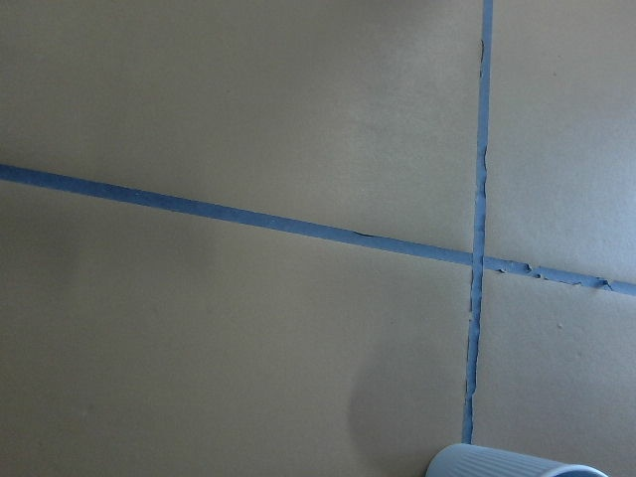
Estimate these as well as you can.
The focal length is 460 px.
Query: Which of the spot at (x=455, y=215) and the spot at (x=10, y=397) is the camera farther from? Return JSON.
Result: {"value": "spot at (x=455, y=215)"}
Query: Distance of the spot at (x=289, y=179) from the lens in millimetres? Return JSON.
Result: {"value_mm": 333}
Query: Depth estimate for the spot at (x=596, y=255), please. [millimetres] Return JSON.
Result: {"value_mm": 399}
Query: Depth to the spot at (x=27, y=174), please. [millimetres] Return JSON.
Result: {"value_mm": 287}
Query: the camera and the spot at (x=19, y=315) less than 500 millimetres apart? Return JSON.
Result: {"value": true}
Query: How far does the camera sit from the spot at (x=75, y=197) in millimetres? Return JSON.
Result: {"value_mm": 293}
